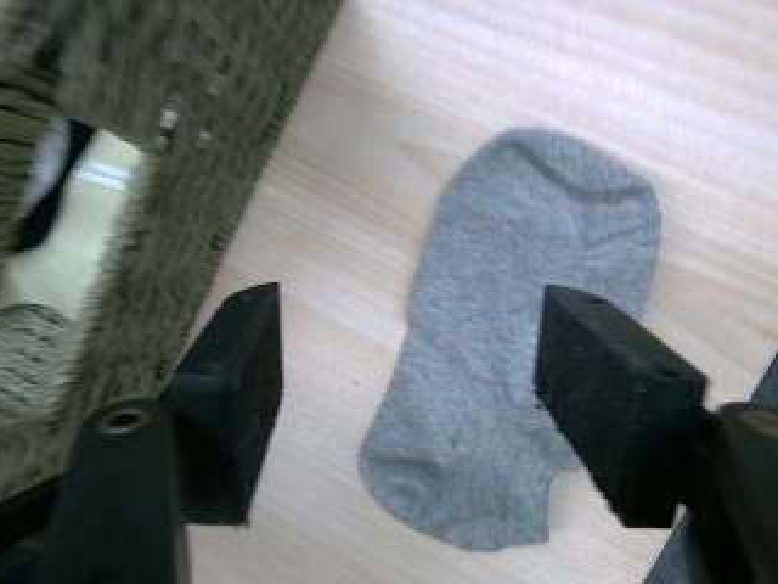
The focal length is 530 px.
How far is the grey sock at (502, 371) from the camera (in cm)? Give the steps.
Real size ≈ 15.0 cm
Edge pixels: (445, 542), (578, 145)
Apparent size = √((578 - 445)² + (542 - 145)²) = 419 px
Distance from the camera = focal length × real size / apparent size = 530 × 15.0 / 419 = 19.0 cm
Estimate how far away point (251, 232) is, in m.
0.206
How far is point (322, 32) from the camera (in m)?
0.192
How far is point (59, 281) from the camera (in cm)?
20.3
